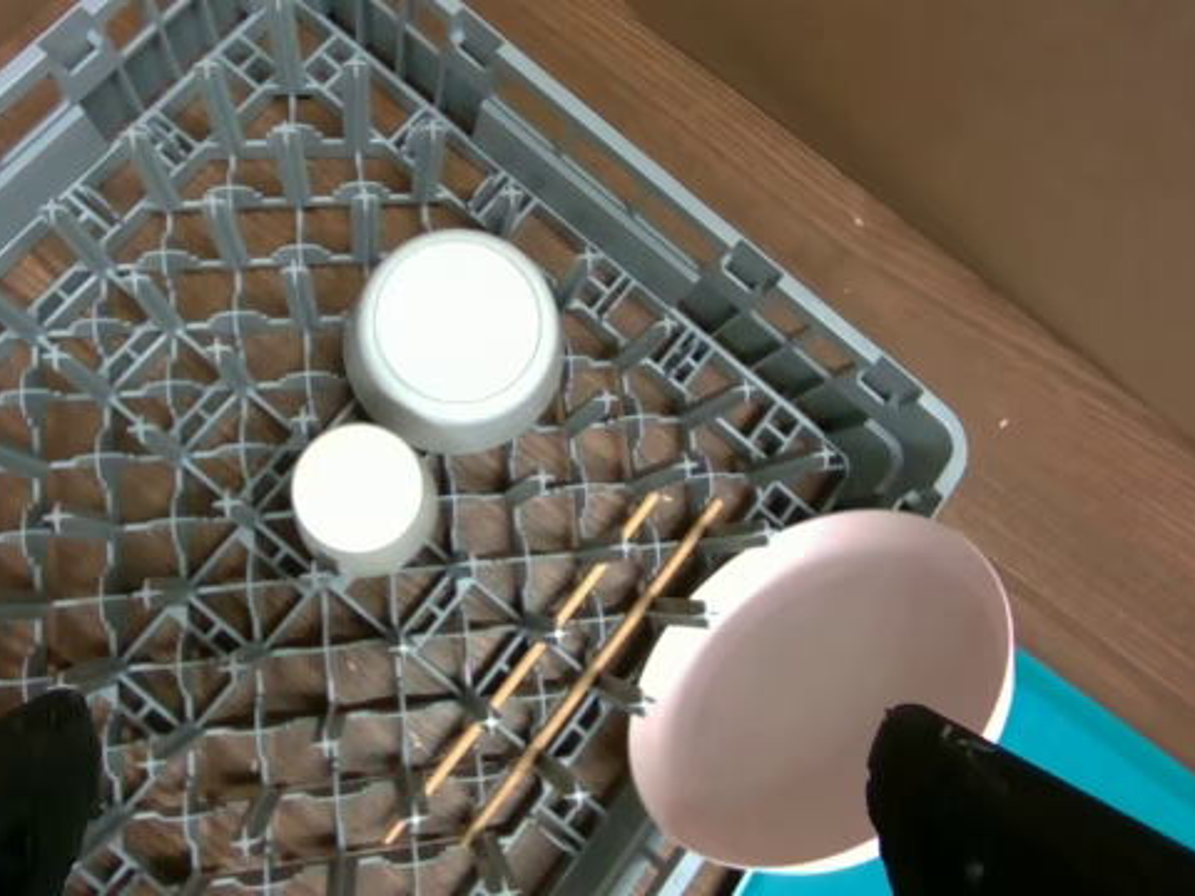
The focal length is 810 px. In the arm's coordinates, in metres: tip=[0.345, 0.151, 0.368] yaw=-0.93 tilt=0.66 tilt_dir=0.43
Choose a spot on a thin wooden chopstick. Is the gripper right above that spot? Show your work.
Thin wooden chopstick: pixel (648, 506)
Going straight down, the gripper lands at: (376, 631)
Error right in the image ≈ 0.153 m
Error up in the image ≈ 0.073 m
Image right, in the arm's axes = (cos(yaw), sin(yaw)) = (cos(-0.93), sin(-0.93)) = (0.598, -0.802)
Image up, in the arm's axes = (-sin(yaw), cos(yaw)) = (0.802, 0.598)
Move = error right × image right + error up × image up = 0.153 × (0.598, -0.802) + 0.073 × (0.802, 0.598) = (0.150, -0.079) m
New position = tip + move = (0.345, 0.151) + (0.150, -0.079) = (0.495, 0.072) m
Distance to move = √(0.150² + (-0.079)²) = 0.170 m
Lined up (within 0.02 m)? 0.170 ≥ 0.02, so no
